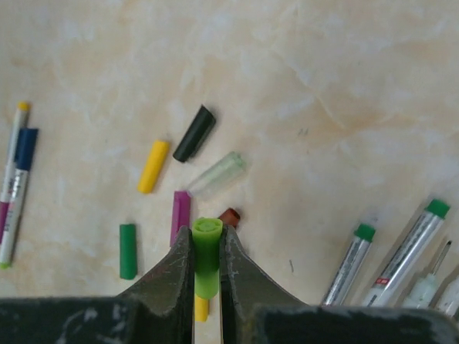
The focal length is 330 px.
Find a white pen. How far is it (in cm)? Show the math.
Position in the image: (28, 133)
Edges: (1, 267), (29, 129)
Apparent span = √((29 − 1)² + (267 − 129)²) = 141 px
Real span ≈ 13.7 cm
Depth = focal length × real span ÷ apparent span = 330 × 13.7 ÷ 141 = 32.1 cm
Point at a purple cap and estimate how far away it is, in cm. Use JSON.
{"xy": [182, 197], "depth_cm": 23.3}
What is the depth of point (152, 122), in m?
0.259
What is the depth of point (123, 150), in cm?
27.0
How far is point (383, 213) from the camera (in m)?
0.185
